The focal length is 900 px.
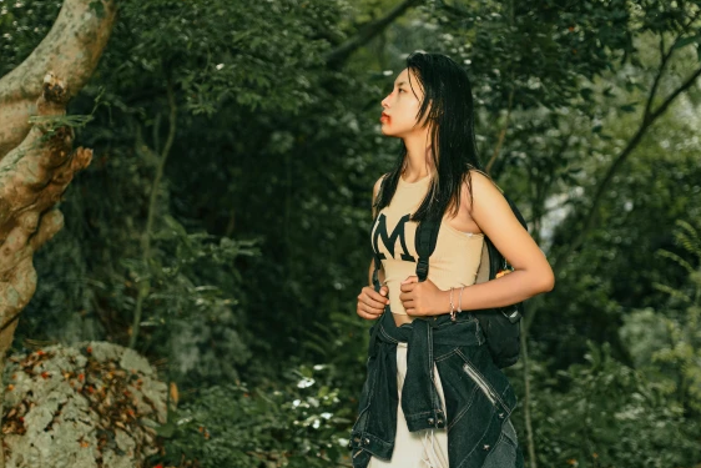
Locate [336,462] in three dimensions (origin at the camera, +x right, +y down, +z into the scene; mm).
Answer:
(-89, 1438, 5694)

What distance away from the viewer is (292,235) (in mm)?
9404

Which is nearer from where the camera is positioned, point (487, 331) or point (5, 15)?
point (487, 331)

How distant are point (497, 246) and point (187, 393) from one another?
413cm

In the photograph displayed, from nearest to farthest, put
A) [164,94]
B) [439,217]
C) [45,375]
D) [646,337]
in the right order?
[439,217], [45,375], [164,94], [646,337]

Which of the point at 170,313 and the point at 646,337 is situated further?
the point at 646,337

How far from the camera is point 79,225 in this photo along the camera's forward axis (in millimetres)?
7209

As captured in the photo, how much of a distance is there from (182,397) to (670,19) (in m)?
4.05

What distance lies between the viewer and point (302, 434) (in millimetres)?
5786

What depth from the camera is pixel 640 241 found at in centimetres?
1206

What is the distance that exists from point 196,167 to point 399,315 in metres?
6.50

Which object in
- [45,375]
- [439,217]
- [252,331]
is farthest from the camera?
[252,331]

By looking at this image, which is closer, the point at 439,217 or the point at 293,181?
the point at 439,217

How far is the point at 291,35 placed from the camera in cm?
562

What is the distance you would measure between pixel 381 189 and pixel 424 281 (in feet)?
1.53

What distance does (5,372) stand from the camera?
16.6ft

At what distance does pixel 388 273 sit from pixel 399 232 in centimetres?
17

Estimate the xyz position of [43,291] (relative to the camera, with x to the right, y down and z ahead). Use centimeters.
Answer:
(-221, 41, 659)

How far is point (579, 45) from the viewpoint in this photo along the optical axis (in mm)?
5430

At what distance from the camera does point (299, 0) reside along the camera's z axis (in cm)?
579

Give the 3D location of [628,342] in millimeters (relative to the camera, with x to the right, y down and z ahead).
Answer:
(3789, 1482, 12163)

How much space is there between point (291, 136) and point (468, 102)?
18.5 ft

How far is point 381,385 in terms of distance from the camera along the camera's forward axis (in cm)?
299
